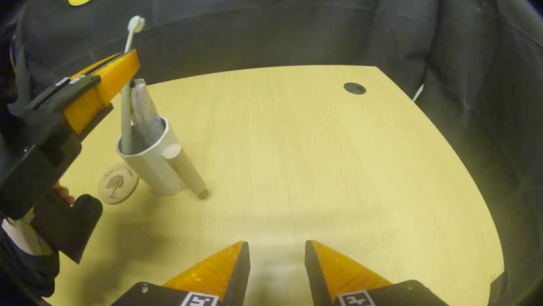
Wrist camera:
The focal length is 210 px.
Input: Looking at this photo, would you say point (x=373, y=65) is nearer to the camera than point (x=212, y=134)? (Y/N)
Output: N
Input: Looking at this photo, would you say point (x=305, y=118) is nearer to the camera than point (x=251, y=174)? (Y/N)
Output: N
Input: Looking at this photo, would you say point (x=253, y=114) is nearer to the camera than point (x=161, y=198)? (Y/N)
Output: N
Input: What's the distance to point (x=121, y=151) from the camera position (centimetres)? Number only.
Output: 21.4
Input: What's the length of the vector from point (x=373, y=65) to point (x=251, y=174) (centimetres)? Number only.
Output: 56.7
